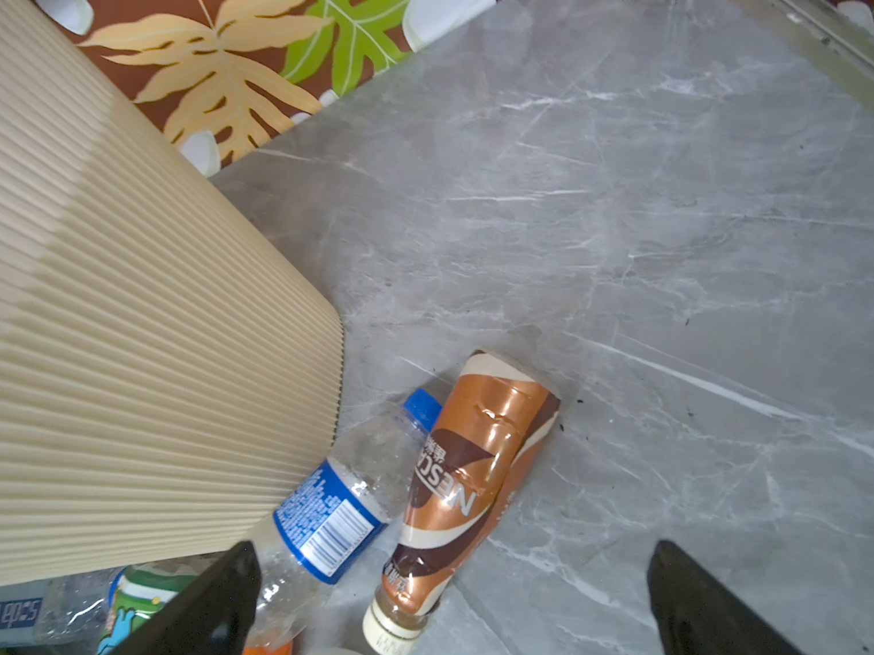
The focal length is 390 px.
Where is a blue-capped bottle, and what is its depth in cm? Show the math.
Pixel: (310, 539)
Edge pixels: (299, 486), (367, 544)
Size in the image = √((367 - 299)² + (544 - 486)²) = 89 px
True size ≈ 5.1 cm
Depth = focal length × true size / size in the image = 390 × 5.1 / 89 = 22.3 cm
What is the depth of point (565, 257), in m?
0.290
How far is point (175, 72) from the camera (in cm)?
44.3
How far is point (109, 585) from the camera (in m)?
0.277
